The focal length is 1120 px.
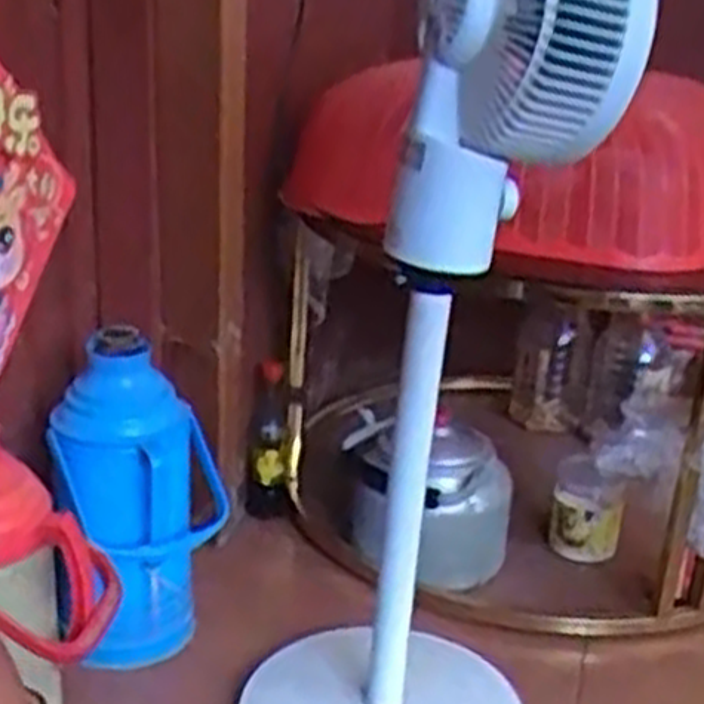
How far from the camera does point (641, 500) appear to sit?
54.28 inches

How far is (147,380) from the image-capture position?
1.171m

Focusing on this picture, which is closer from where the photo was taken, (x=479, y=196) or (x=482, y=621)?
(x=479, y=196)

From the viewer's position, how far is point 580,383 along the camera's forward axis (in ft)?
6.109

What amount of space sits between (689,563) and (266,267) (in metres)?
0.636

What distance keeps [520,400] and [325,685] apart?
764 millimetres

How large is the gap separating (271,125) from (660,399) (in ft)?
1.786

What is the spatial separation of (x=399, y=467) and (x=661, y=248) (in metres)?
0.393

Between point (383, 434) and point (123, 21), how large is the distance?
56.9cm

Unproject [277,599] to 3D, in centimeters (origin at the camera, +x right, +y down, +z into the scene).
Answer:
(-9.0, 30.0, 136.0)

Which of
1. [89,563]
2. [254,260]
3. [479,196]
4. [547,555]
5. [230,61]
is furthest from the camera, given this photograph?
[547,555]

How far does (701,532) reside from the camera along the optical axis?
1311 millimetres

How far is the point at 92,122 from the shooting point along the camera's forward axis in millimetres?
1235

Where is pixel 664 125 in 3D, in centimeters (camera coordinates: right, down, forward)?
(31.6, -22.9, 112.1)

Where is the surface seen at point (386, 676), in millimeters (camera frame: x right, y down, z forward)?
(35, 331, 1137)

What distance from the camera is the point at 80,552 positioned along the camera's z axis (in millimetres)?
1045

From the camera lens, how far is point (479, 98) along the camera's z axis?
90.9 cm

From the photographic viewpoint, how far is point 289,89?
1223 millimetres

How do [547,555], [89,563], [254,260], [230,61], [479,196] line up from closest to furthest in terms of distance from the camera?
[479,196]
[89,563]
[230,61]
[254,260]
[547,555]

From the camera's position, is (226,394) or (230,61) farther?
(226,394)

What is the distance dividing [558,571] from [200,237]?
0.654 m

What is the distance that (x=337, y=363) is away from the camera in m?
1.873

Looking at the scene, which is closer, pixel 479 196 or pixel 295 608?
pixel 479 196
